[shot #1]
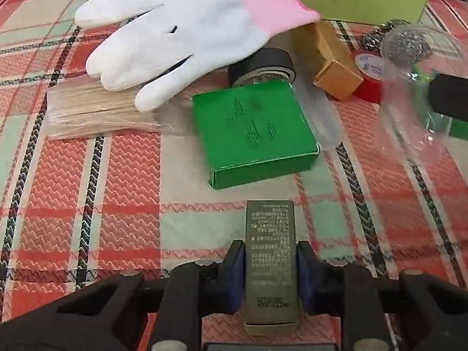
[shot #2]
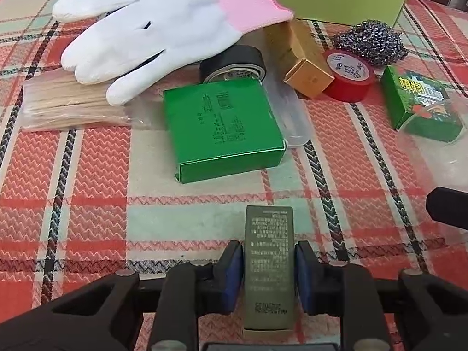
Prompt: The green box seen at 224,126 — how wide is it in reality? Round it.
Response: roughly 0.06 m

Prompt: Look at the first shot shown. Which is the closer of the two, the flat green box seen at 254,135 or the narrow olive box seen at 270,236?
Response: The narrow olive box is nearer the lens.

